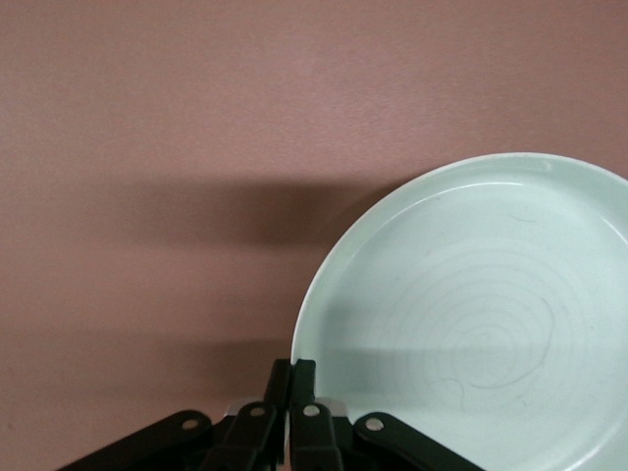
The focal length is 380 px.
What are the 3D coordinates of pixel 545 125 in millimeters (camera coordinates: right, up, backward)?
(99, 50, -163)

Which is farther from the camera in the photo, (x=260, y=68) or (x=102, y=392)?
(x=102, y=392)

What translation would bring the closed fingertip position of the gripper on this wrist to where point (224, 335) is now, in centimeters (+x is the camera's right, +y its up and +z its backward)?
(-3.5, 1.6, -2.0)

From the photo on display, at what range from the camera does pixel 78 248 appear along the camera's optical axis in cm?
17.7

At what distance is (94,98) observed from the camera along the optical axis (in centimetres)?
16.4

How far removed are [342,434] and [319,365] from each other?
0.175 ft

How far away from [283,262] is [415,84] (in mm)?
97

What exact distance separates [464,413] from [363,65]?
165mm

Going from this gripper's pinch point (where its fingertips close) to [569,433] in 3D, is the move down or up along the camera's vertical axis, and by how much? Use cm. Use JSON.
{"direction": "down", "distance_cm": 2.9}

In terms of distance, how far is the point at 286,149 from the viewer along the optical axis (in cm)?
16.7

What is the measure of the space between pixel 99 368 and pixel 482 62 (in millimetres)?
228

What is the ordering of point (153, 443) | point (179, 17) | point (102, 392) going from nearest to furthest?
point (153, 443)
point (179, 17)
point (102, 392)

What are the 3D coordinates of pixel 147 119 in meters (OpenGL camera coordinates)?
(-0.074, 0.053, -0.165)

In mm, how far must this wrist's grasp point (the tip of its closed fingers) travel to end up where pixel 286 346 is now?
24

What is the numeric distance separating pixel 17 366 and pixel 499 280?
0.773 ft

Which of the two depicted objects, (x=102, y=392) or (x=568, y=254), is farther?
(x=102, y=392)

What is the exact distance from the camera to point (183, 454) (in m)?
0.103

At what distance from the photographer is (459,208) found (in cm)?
15.7

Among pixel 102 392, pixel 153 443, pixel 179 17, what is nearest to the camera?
pixel 153 443

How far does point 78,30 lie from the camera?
6.25 inches

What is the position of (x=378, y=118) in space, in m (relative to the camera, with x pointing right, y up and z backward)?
(0.026, 0.053, -0.164)

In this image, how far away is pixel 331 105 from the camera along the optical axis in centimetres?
16.3

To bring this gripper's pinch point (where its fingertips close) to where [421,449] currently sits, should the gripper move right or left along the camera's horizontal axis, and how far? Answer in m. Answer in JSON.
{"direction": "right", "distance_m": 0.037}

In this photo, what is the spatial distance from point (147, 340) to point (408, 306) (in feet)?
0.414

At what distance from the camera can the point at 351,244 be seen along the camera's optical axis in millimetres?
157

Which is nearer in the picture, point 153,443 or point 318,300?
point 153,443

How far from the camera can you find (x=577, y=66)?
0.158 meters
